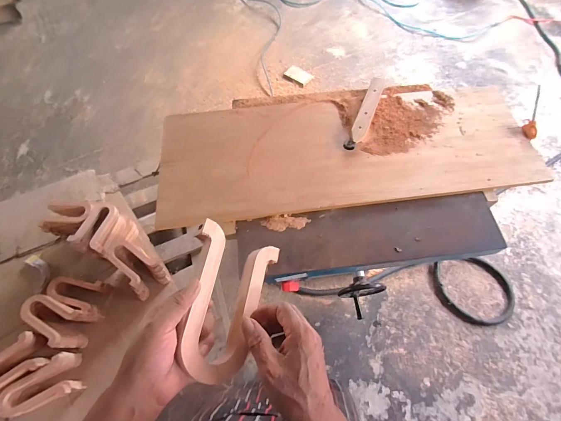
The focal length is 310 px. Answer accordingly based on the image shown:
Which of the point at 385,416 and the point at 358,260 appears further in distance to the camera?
the point at 385,416

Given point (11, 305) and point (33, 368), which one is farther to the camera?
point (11, 305)

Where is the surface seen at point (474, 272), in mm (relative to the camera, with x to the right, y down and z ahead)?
(960, 307, 1489)

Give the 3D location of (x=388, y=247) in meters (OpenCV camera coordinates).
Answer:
(0.261, 0.088, 0.726)

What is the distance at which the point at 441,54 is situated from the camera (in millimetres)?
2099

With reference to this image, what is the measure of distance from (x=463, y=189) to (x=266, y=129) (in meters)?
0.558

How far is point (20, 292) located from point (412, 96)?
5.400 ft

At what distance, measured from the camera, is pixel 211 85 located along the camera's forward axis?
6.596 ft

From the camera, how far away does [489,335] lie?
53.69 inches

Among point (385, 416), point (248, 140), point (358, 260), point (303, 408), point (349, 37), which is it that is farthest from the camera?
point (349, 37)

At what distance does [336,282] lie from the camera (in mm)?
1445

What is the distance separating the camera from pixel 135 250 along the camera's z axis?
4.252 feet

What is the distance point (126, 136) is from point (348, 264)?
5.384 feet

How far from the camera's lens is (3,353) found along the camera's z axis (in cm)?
103.1

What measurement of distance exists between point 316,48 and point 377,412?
217.7cm

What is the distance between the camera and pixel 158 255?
4.515 ft

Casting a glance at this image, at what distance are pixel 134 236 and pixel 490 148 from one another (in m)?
1.370

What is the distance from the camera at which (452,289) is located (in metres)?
1.436

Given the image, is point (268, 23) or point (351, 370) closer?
point (351, 370)

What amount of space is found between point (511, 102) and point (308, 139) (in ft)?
5.829

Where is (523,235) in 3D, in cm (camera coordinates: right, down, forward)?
(126.6, 12.8, 154.5)

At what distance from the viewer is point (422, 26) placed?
2.217 m

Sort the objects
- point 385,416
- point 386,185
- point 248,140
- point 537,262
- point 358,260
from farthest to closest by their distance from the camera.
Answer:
point 537,262, point 385,416, point 248,140, point 386,185, point 358,260
